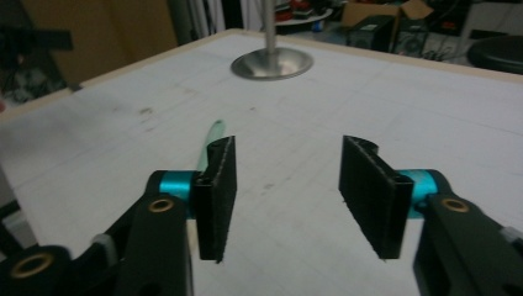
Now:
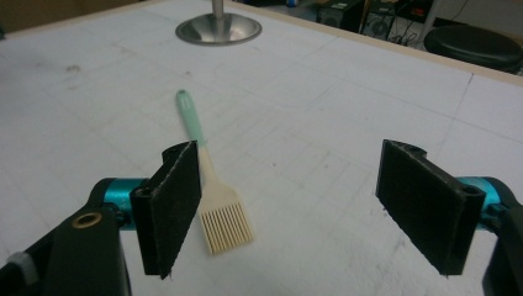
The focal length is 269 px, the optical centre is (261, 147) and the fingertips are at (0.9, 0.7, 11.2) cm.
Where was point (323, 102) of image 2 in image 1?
[397, 132]
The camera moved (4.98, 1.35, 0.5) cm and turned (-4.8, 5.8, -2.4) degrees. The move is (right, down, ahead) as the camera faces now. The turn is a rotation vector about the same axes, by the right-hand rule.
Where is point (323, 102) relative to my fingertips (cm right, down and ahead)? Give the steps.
In image 1: (397, 132)
Lens distortion: small
With the camera's turn undone = (397, 132) rotated by (4.8, -5.8, 2.4) degrees = (366, 115)
Shift in x = 366 - 323 = 43 px
Pixels from centre = 366 - 261 = 105 px
Depth = (focal length * move right - pixels from centre * move ahead) / shift = (269 * 4.98 - 105 * 0.5) / 43 = (1339.62 - 52.5) / 43 = 1287.12 / 43 = 29.9 cm
Right of the camera = (x - centre x) * depth / focal length = (323 - 261) * 29.9 / 269 = 6.9 cm
Down from the camera = (y - centre y) * depth / focal length = (102 - 147) * 29.9 / 269 = -5.0 cm
Offset = (right, down, depth) - fingertips = (6.9, -5.0, 29.9) - (0.9, 0.7, 11.2) = (6.0, -5.7, 18.7) cm
Would the fingertips close on that exact spot? no
